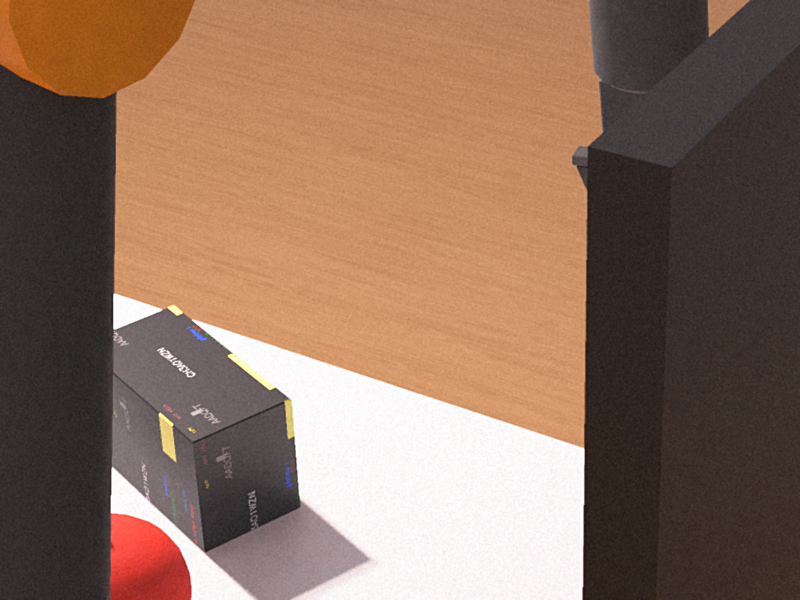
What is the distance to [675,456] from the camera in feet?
1.629

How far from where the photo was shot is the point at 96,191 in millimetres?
729

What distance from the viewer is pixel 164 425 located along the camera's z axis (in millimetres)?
1133

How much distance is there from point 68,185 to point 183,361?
0.462m

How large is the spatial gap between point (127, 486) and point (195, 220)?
5.921ft

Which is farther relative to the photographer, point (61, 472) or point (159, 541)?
point (159, 541)

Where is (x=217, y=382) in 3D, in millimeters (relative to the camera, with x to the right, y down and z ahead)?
(-99, 45, 1156)

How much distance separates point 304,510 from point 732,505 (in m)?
0.654

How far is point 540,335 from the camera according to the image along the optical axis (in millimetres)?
2712

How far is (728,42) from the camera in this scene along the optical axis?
1.630 feet

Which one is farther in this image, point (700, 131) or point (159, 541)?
point (159, 541)

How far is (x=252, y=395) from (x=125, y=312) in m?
0.238

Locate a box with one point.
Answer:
(200, 430)

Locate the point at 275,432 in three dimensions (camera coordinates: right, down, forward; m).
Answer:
(-0.067, 0.071, 1.143)

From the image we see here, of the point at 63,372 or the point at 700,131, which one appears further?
the point at 63,372

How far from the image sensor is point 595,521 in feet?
1.672

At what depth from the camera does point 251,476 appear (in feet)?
3.761

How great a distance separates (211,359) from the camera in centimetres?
117.5
